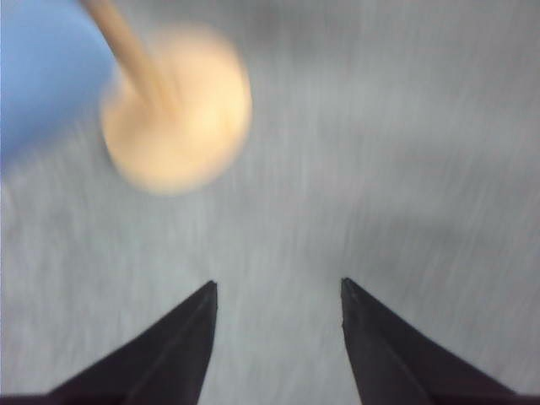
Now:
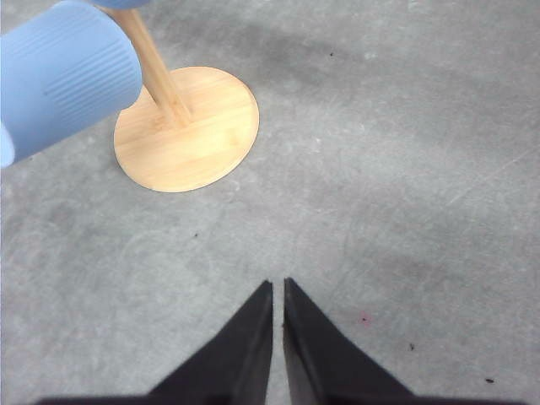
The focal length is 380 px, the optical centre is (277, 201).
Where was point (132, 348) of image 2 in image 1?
hidden
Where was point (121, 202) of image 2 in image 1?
[118, 201]
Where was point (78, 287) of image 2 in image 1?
[82, 289]
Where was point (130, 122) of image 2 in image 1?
[119, 116]
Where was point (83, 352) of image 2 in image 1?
[93, 354]
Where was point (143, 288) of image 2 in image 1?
[145, 289]
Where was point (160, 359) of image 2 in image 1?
hidden
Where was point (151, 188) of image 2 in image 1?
[146, 185]
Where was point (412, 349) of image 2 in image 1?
hidden
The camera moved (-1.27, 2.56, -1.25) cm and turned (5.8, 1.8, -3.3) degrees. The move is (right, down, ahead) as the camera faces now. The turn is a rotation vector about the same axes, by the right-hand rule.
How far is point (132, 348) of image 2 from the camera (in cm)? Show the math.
Same point in image 1: hidden, so can't triangulate
Estimated depth ≈ 30.3 cm
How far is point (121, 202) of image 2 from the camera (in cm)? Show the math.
Same point in image 1: (118, 201)
Lens distortion: small
Corrected for the turn = (118, 201) rotated by (-5.8, -1.8, 3.3) degrees = (102, 230)
Parallax in y = 230 - 202 = 28 px
Pixels from centre = 230 - 201 = 29 px
Depth = (focal length * move down - pixels from centre * move ahead) / parallax = (380 * 2.56 - 29 * (-1.25)) / 28 = (972.8 - (-36.25)) / 28 = 1009.05 / 28 = 36.0 cm
